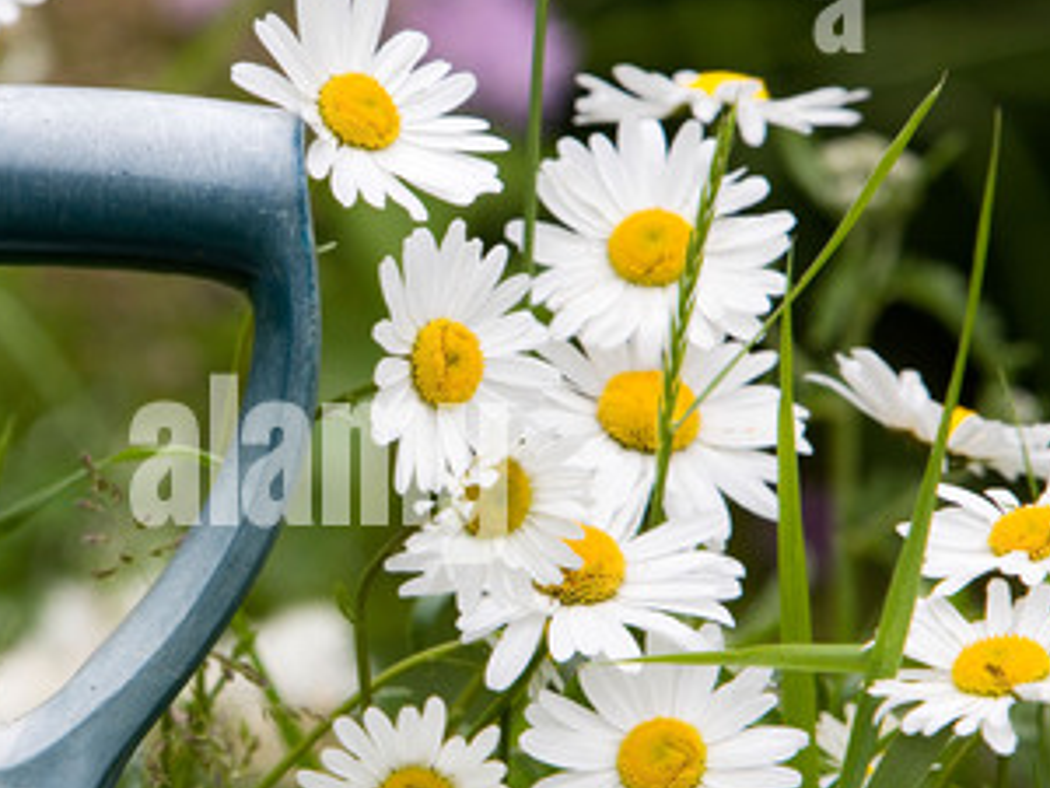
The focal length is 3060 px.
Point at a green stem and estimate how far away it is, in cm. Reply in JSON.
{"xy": [687, 313], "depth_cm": 54.0}
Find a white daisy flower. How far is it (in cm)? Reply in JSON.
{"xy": [712, 99], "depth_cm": 60.3}
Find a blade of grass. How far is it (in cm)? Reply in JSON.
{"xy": [890, 653], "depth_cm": 53.9}
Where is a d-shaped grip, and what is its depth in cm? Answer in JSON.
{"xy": [155, 649], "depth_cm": 54.3}
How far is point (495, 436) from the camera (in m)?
0.539
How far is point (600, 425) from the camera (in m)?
0.577
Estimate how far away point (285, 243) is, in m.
0.548
